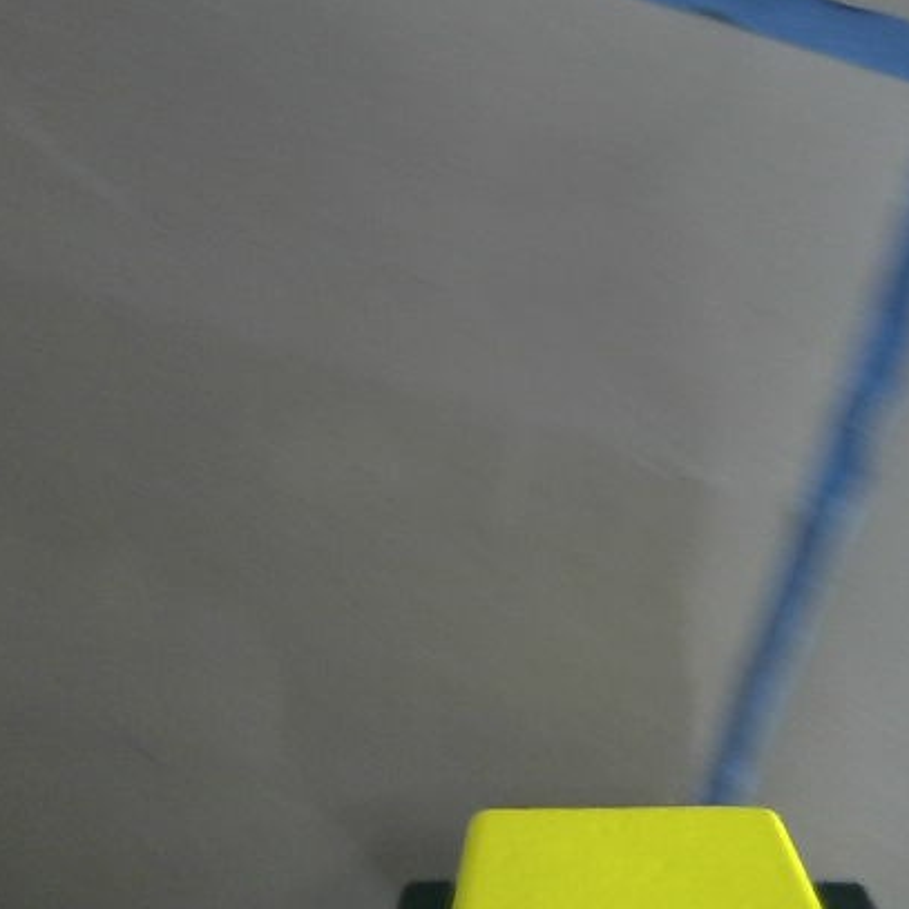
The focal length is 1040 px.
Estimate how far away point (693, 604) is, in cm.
18.8
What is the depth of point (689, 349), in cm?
18.5
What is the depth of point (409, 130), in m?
0.18
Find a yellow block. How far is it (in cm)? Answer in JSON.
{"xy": [528, 858], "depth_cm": 14.3}
